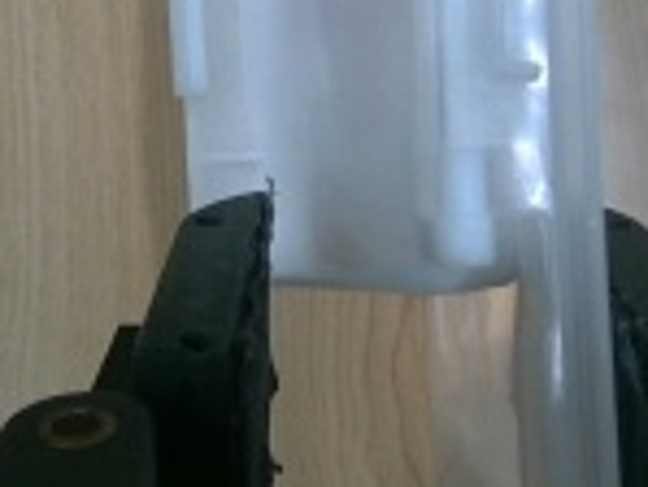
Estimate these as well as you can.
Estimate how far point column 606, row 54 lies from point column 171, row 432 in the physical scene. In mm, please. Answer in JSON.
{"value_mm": 126}
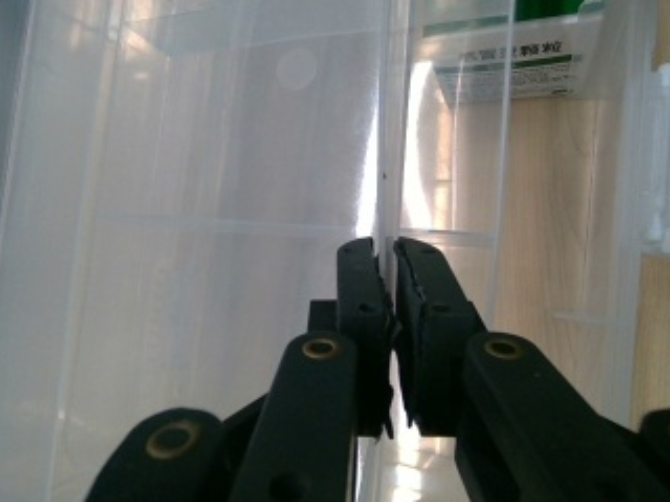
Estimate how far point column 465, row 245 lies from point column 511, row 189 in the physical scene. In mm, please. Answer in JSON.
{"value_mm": 42}
